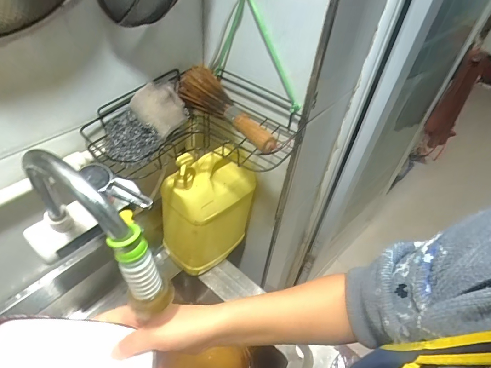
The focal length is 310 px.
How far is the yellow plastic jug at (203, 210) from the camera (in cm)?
67.8
